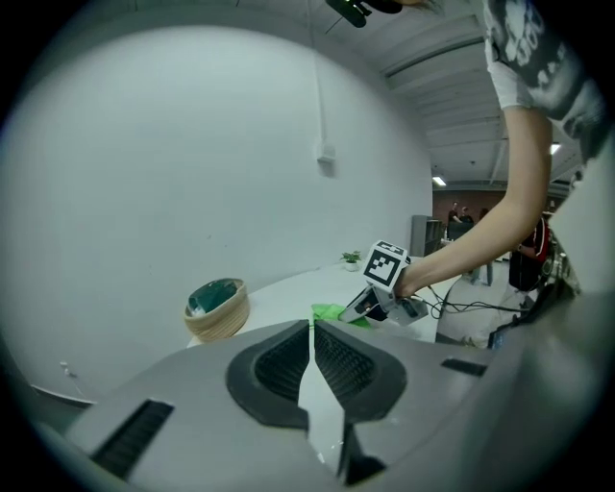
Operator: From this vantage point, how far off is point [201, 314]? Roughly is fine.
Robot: Approximately 25 cm
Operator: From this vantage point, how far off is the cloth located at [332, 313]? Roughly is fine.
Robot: Approximately 33 cm
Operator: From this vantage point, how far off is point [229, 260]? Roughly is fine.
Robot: Approximately 51 cm
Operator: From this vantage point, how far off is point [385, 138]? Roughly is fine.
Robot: Approximately 93 cm
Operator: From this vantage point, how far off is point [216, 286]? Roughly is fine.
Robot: Approximately 35 cm
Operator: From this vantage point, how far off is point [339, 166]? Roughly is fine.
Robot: Approximately 72 cm
